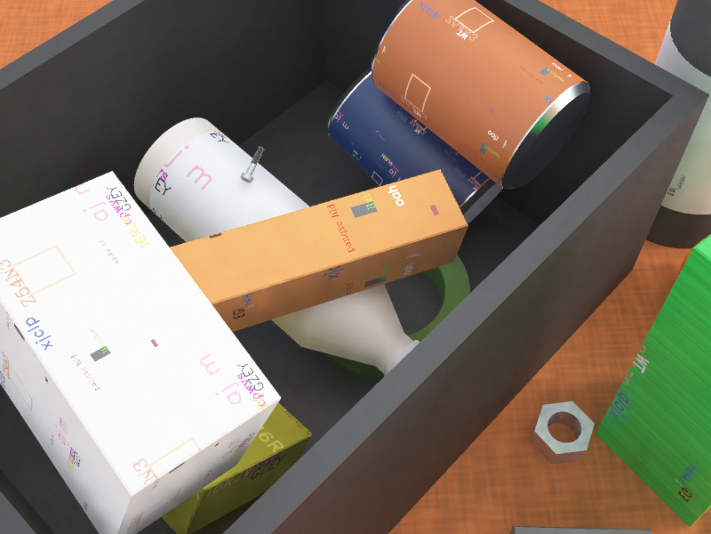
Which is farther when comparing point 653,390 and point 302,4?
point 302,4

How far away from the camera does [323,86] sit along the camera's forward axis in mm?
709

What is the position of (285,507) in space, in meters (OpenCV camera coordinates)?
(-0.028, 0.095, 0.345)

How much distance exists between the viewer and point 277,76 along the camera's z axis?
2.165ft

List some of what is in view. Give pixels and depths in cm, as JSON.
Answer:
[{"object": "bolt", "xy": [251, 166], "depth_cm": 52.0}, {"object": "box", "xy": [326, 250], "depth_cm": 45.4}]

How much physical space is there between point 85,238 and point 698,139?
1.221 ft

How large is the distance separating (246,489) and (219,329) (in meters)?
0.168

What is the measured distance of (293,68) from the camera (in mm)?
670

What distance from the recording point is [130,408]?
318 millimetres

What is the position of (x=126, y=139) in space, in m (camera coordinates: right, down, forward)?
(-0.152, -0.084, 0.577)

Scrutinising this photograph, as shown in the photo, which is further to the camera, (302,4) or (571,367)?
(302,4)

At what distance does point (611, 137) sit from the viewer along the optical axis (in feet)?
1.706

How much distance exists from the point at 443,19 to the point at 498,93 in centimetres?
5.5

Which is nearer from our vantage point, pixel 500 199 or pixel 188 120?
pixel 188 120

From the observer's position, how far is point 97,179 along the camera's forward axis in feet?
1.187

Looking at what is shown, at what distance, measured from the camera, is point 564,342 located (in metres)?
0.574

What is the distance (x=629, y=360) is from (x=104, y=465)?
14.61 inches

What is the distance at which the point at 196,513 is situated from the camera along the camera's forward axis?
1.468 feet
